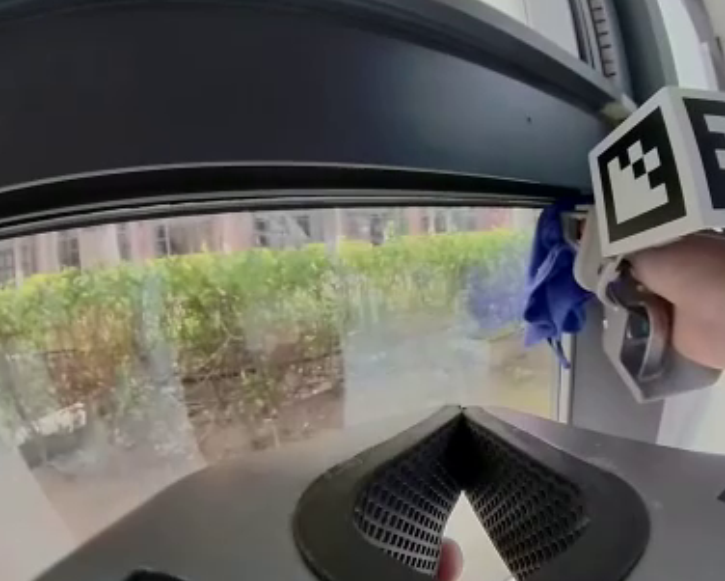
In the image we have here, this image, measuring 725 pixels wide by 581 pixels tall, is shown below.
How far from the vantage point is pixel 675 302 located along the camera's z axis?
3.70 inches

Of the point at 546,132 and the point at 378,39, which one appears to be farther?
the point at 546,132

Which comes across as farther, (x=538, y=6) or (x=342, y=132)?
(x=538, y=6)

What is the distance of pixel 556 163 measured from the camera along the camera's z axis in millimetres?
155

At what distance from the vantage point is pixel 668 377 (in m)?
0.111

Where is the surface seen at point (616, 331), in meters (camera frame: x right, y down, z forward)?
(0.159, 0.031, 0.140)

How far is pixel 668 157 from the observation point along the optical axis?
64 mm

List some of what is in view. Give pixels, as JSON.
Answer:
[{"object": "hedge", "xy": [120, 298]}]

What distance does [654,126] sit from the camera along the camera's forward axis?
0.068 metres

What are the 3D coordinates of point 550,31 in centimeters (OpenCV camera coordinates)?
(16.5, -25.9, 18.0)

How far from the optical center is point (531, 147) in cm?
14.6

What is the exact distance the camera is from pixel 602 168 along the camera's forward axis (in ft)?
0.353

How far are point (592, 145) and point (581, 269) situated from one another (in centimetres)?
12.2

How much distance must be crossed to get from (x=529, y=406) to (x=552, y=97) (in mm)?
353

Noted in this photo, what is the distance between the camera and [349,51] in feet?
0.346

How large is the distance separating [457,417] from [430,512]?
35 mm

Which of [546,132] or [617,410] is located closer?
[546,132]

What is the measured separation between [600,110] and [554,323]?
202 mm
